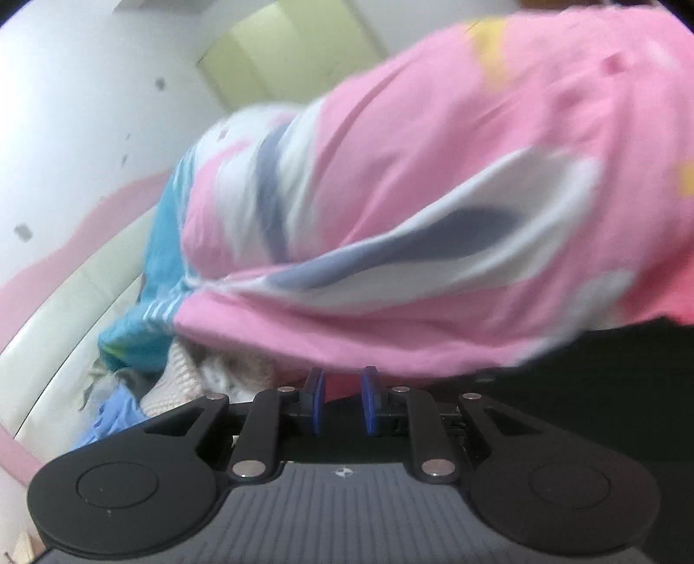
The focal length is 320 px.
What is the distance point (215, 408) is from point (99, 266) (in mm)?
1072

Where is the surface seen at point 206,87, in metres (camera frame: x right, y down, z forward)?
(-0.690, -1.029, 1.249)

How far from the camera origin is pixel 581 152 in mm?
209

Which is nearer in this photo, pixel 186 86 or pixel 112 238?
pixel 112 238

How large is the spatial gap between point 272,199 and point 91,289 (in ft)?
2.845

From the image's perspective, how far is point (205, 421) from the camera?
6.9cm

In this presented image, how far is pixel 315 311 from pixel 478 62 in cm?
30.5

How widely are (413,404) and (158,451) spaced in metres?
0.064

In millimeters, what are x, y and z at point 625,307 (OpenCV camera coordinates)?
(299, 11, 253)

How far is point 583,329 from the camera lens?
10.68 inches

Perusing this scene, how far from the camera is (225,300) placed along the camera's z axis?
38.1cm

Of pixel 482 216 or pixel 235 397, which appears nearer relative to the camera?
pixel 482 216

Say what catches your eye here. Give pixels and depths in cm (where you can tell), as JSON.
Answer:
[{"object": "teal striped panel", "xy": [160, 269]}, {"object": "pale padded headboard", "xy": [87, 277], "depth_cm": 77.7}]

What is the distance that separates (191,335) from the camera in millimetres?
383

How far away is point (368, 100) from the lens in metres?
0.272

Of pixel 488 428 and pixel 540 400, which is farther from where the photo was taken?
pixel 540 400

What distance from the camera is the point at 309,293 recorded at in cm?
31.2

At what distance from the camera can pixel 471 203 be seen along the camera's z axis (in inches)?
9.45
